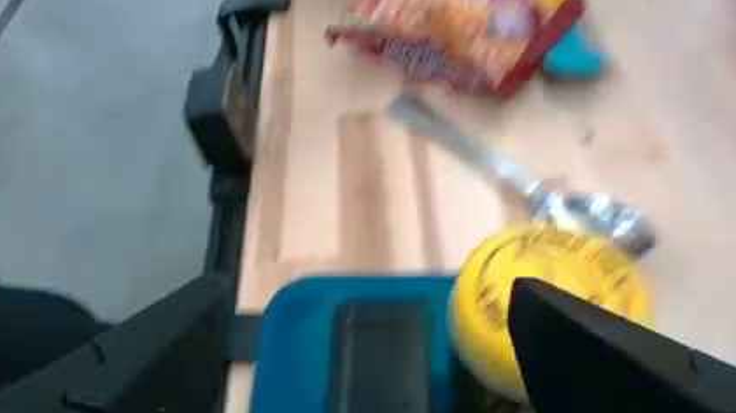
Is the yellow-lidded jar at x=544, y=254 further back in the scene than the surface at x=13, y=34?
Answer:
nope
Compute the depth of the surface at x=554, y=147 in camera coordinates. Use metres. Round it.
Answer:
approximately 0.33m
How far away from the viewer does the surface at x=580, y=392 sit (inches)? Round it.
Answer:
approximately 3in
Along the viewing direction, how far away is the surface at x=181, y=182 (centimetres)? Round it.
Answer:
approximately 156cm
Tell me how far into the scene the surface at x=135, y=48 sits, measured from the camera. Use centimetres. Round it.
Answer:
approximately 204cm
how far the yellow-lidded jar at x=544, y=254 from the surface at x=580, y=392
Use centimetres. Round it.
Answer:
approximately 8cm
